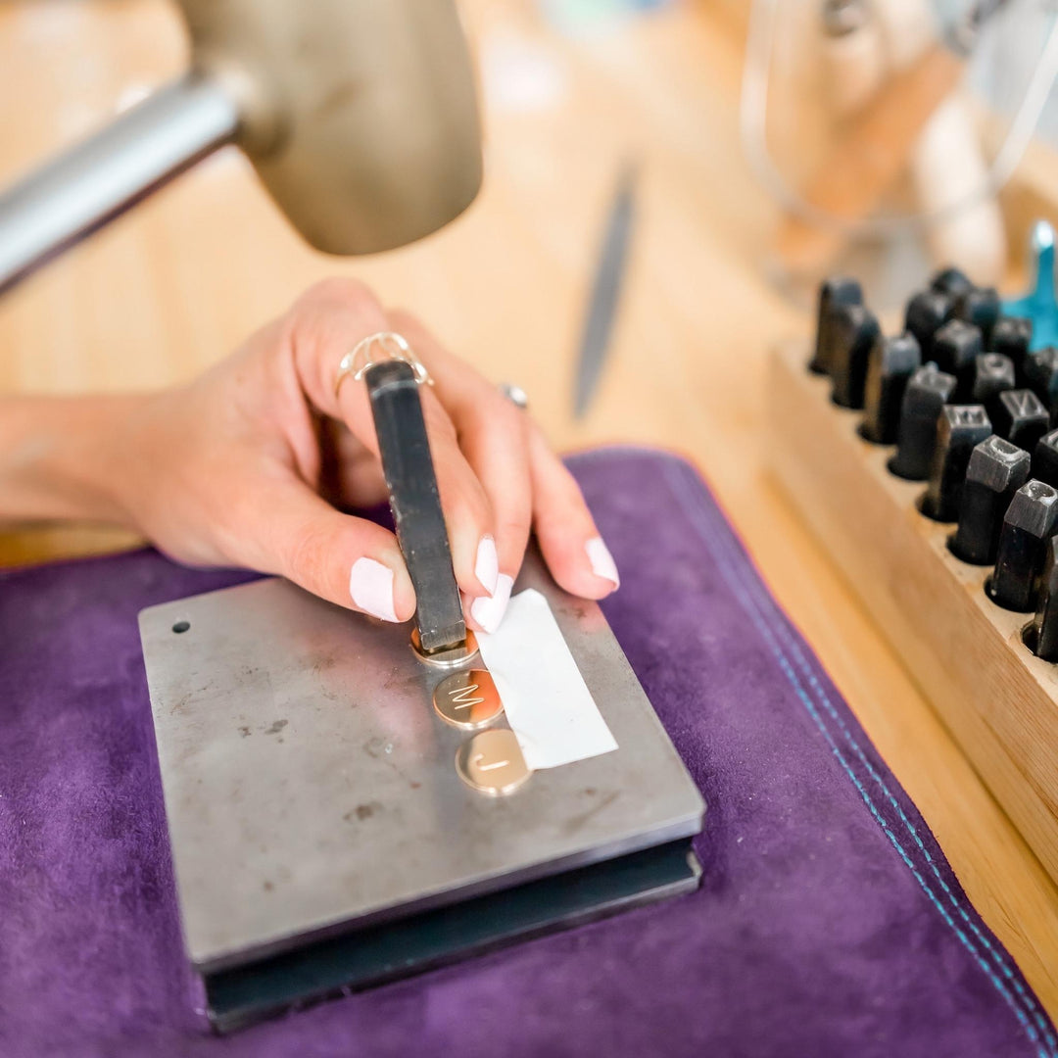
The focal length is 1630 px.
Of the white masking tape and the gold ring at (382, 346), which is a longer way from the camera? the gold ring
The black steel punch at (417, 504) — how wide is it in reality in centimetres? 0.9 centimeters
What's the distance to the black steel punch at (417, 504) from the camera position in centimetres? 29.5 centimeters
